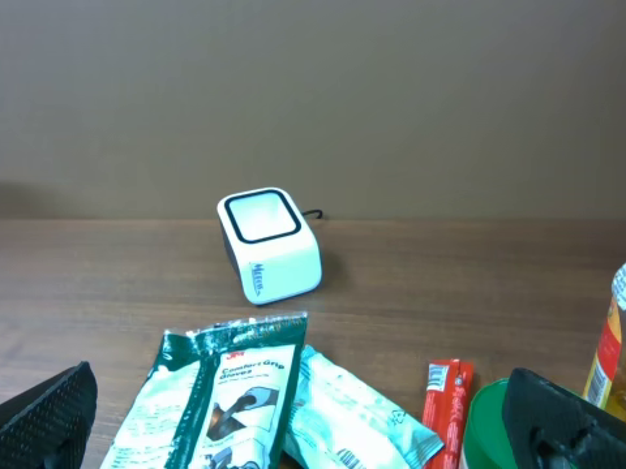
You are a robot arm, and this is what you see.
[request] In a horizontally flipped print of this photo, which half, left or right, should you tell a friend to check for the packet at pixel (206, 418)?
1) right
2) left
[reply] 1) right
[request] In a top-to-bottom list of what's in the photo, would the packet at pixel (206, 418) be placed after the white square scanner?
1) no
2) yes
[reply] 2) yes
